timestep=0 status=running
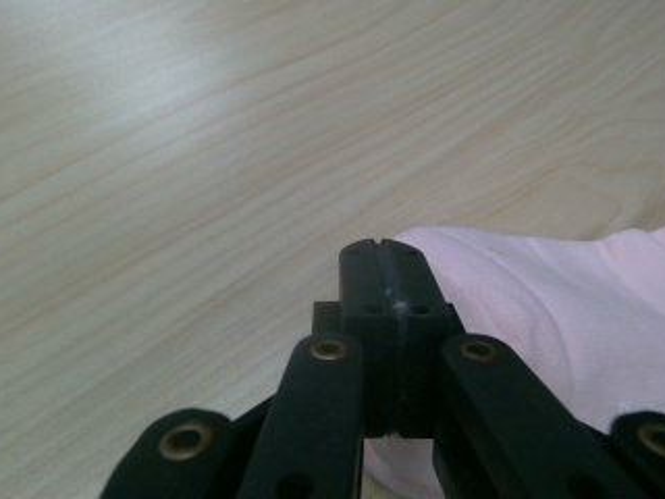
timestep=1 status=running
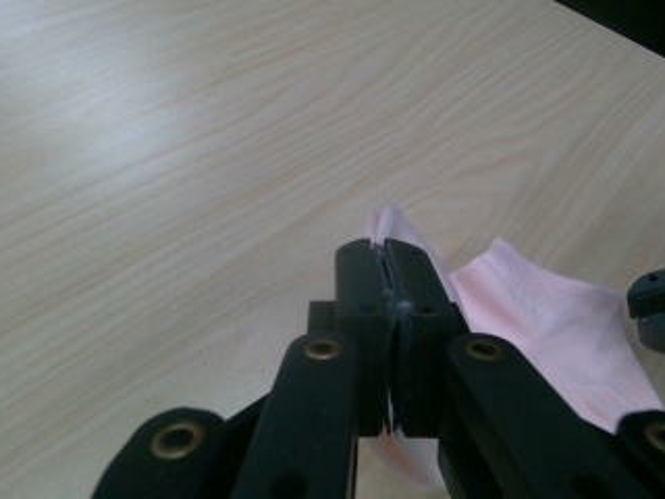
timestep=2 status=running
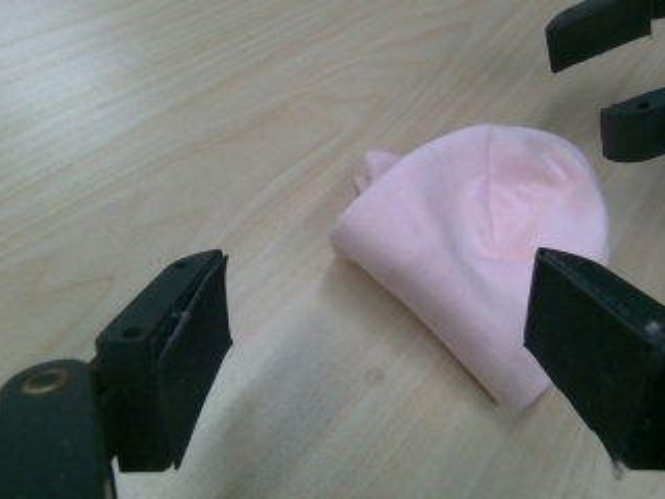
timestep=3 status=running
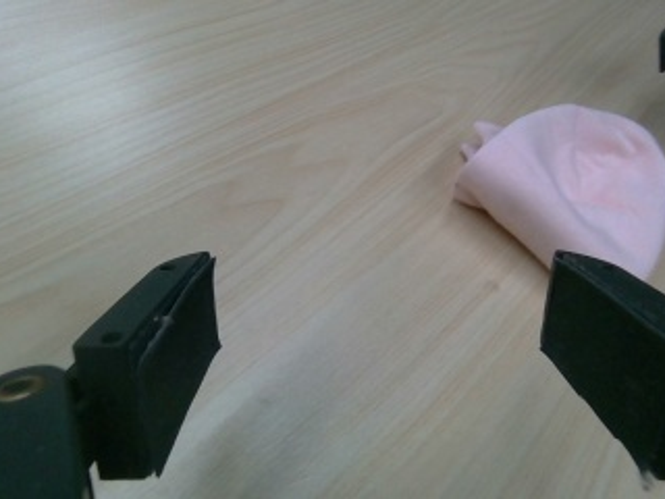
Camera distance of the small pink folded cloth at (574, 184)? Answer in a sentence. The small pink folded cloth at (574, 184) sits about 20.1 centimetres away.
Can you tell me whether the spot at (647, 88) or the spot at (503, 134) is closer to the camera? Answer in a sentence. The spot at (503, 134) is nearer.
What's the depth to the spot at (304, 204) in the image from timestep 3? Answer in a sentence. It's 19.5 centimetres away.
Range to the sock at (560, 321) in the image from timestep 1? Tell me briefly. Maybe 19.2 centimetres.
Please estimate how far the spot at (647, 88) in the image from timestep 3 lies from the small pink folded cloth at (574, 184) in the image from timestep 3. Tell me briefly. Somewhere around 16.3 centimetres.
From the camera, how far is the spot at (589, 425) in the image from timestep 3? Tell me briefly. About 15.6 centimetres.
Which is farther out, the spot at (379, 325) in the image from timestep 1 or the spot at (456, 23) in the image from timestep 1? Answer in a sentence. It would be the spot at (456, 23) in the image from timestep 1.
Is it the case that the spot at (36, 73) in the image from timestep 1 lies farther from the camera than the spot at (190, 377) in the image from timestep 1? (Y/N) Y.
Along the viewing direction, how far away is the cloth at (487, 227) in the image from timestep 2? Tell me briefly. 16.4 centimetres, roughly.
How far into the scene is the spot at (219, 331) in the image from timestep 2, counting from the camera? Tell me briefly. Around 9.1 centimetres.
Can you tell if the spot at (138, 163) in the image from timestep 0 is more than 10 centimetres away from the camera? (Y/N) Y.
